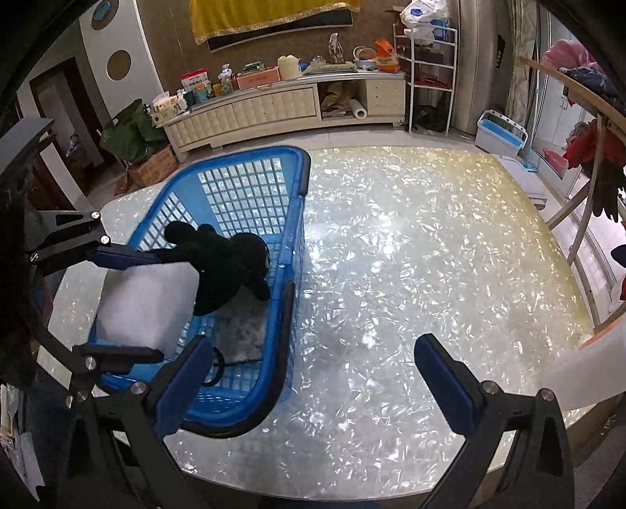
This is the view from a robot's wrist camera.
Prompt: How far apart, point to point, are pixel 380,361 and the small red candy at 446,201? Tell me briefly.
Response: I don't see the small red candy anywhere in the frame.

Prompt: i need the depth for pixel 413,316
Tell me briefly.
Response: About 11.1 inches from the camera.

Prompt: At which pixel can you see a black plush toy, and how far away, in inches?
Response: 222,266, 9.9 inches

